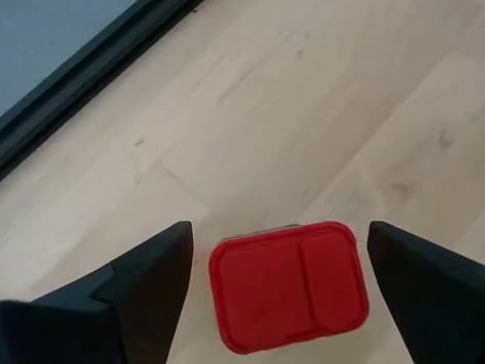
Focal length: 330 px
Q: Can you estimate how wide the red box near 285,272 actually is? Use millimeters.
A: roughly 62 millimeters
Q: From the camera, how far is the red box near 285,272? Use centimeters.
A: roughly 13.7 centimeters
